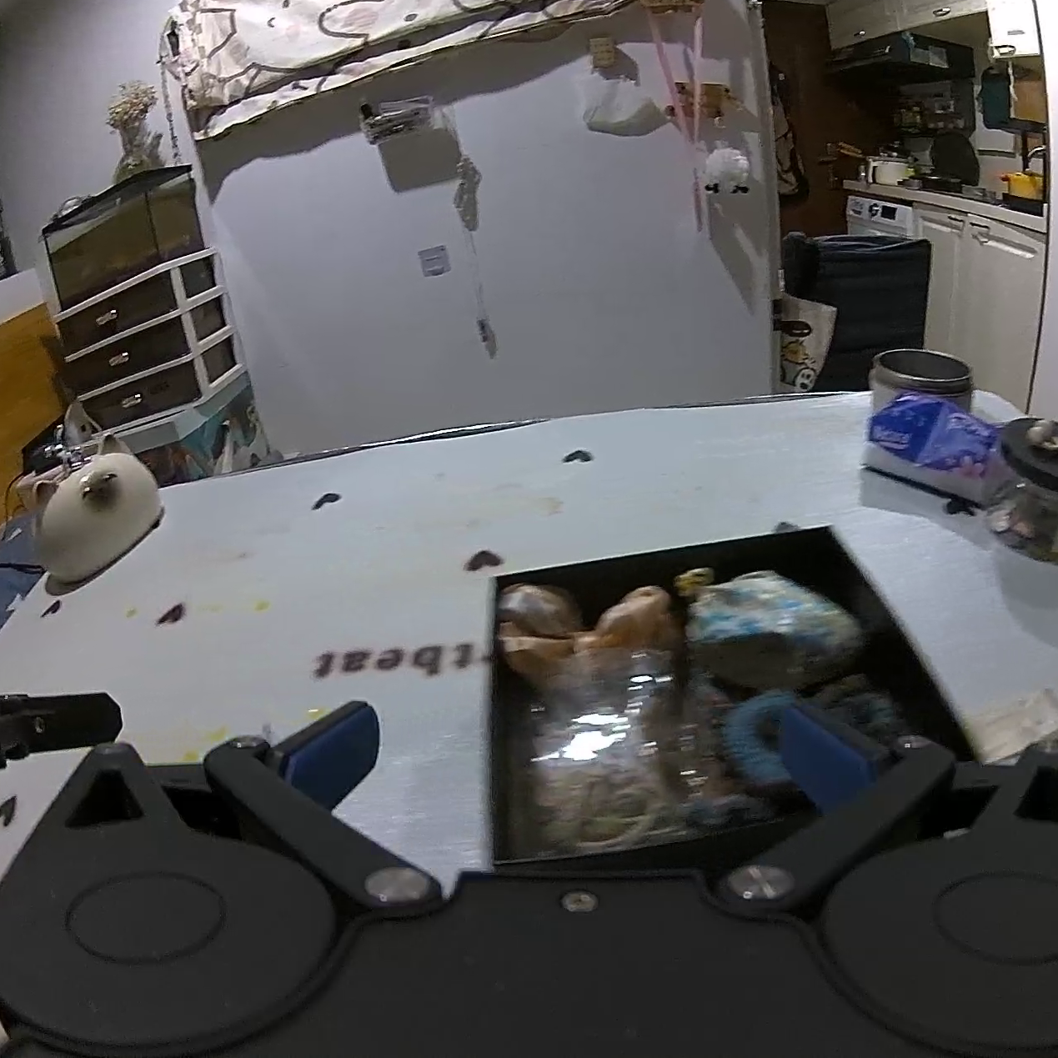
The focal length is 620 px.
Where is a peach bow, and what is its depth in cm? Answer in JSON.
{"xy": [637, 622], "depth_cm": 32.2}
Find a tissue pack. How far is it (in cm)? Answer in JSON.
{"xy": [929, 443], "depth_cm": 47.1}
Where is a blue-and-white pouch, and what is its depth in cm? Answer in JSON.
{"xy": [771, 625], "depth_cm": 28.1}
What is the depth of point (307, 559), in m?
0.520
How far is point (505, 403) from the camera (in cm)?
130.8
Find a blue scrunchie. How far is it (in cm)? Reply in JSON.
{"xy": [754, 732], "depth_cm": 24.2}
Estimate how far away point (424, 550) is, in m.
0.507
